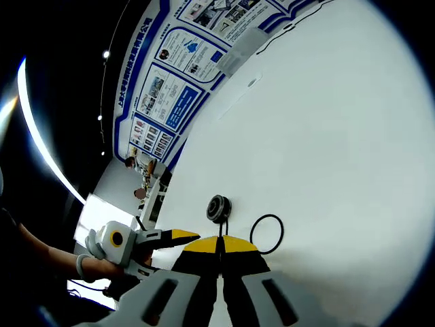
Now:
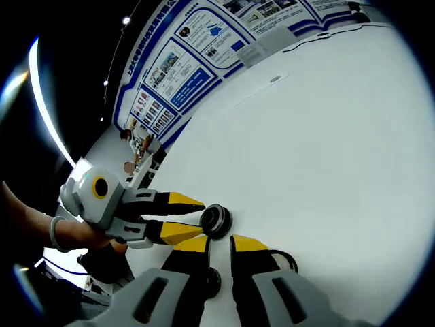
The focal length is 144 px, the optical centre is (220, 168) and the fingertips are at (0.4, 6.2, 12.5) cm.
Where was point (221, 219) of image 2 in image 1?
[221, 205]
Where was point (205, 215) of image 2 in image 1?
[209, 205]
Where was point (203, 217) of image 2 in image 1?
[208, 207]
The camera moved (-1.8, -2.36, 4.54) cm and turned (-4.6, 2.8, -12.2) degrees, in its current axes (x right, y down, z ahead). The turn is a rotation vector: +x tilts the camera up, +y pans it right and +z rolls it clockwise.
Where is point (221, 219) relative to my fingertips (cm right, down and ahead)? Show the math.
Match in image 1: (221, 205)
Lens distortion: small
With the camera's turn undone = (221, 205) rotated by (4.6, -2.8, 12.2) degrees = (208, 192)
Parallax in y = 192 − 219 = -27 px
Pixels from centre = 192 − 168 = 24 px
Depth = (focal length × move down − pixels from centre × move ahead) / parallax = (144 × (-2.36) − 24 × 4.54) / (-27) = (-339.84 − 108.96) / (-27) = -448.8 / (-27) = 16.6 cm
Right of the camera = (x − centre x) × depth / focal length = (221 − 220) × 16.6 / 144 = 0.1 cm
Down from the camera = (y − centre y) × depth / focal length = (219 − 168) × 16.6 / 144 = 5.9 cm
Offset = (right, down, depth) − fingertips = (0.1, 5.9, 16.6) − (0.4, 6.2, 12.5) = (-0.3, -0.3, 4.1) cm
Between the fingers? no
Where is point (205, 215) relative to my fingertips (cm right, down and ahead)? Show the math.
Match in image 1: (209, 205)
Lens distortion: small
With the camera's turn undone = (209, 205) rotated by (4.6, -2.8, 12.2) degrees = (196, 189)
Parallax in y = 189 − 215 = -26 px
Pixels from centre = 189 − 168 = 21 px
Depth = (focal length × move down − pixels from centre × move ahead) / parallax = (144 × (-2.36) − 21 × 4.54) / (-26) = (-339.84 − 95.34) / (-26) = -435.18 / (-26) = 16.7 cm
Right of the camera ≈ -1.8 cm
Down from the camera ≈ 5.7 cm
Offset = (right, down, depth) − fingertips = (-1.8, 5.7, 16.7) − (0.4, 6.2, 12.5) = (-2.2, -0.5, 4.2) cm
Between the fingers? no
